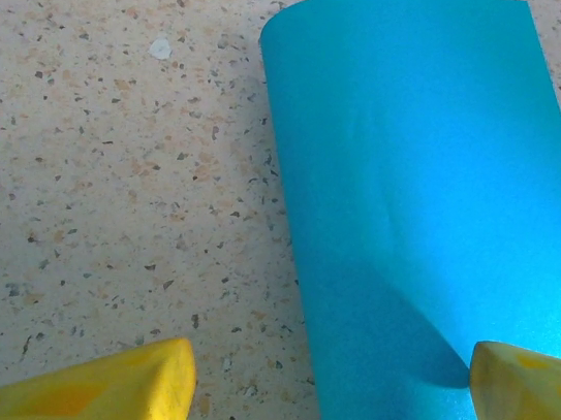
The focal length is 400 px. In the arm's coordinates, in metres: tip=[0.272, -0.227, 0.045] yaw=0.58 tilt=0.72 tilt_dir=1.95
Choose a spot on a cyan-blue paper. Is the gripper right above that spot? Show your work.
Cyan-blue paper: pixel (443, 236)
Where the gripper would land: (330, 362)
Offset right in the picture ≈ 0.026 m
Offset up in the picture ≈ 0.029 m
Picture right, in the arm's axes = (cos(yaw), sin(yaw)) = (cos(0.58), sin(0.58)) = (0.836, 0.548)
Picture up, in the arm's axes = (-sin(yaw), cos(yaw)) = (-0.548, 0.836)
Move = offset right * picture right + offset up * picture up = 0.026 * (0.836, 0.548) + 0.029 * (-0.548, 0.836) = (0.006, 0.038) m
Goal = tip + move = (0.272, -0.227) + (0.006, 0.038) = (0.278, -0.189) m
Length of the move = sqrt(0.006^2 + 0.038^2) = 0.038 m
Lined up (within 0.02 m)? 0.038 >= 0.02, so no
